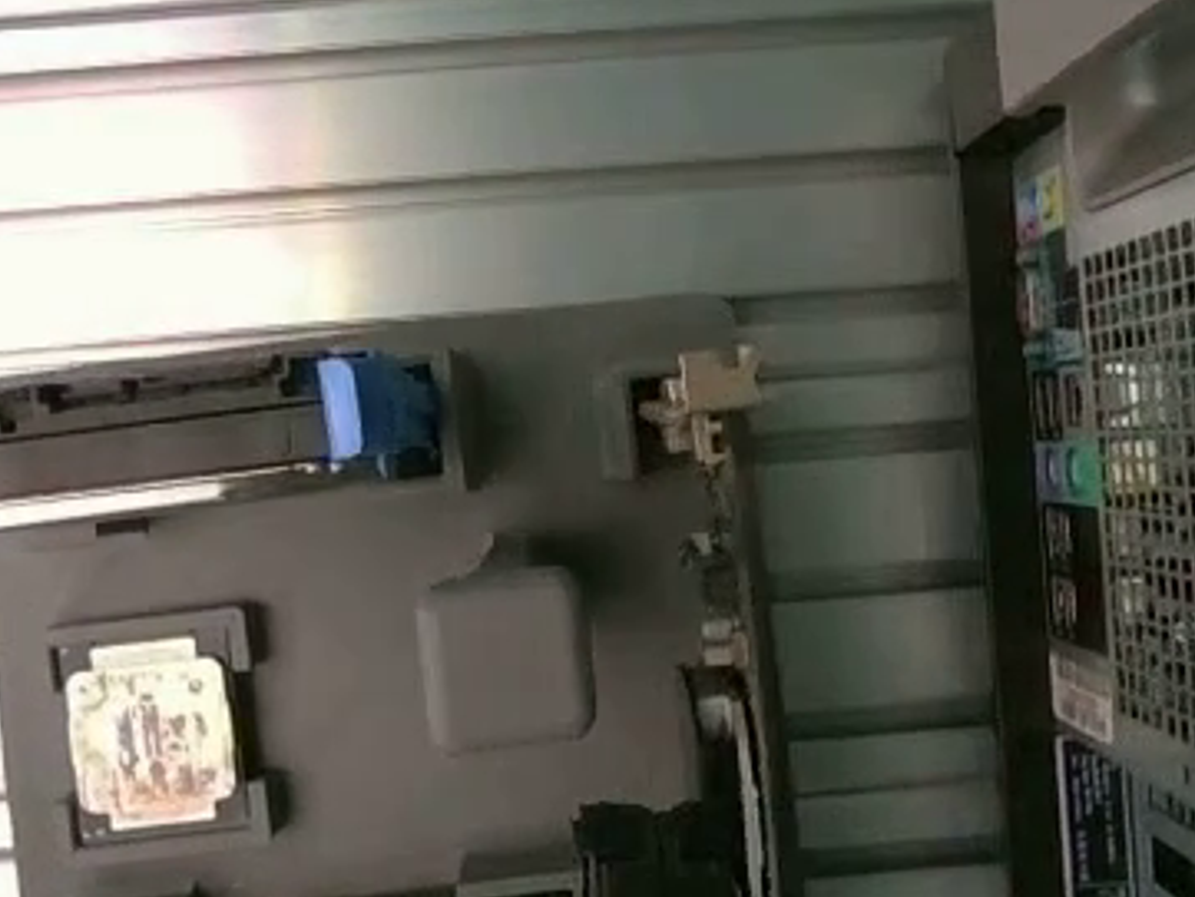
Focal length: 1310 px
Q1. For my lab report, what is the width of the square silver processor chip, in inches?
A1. 1.7 inches

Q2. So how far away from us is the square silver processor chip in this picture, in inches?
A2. 13.6 inches

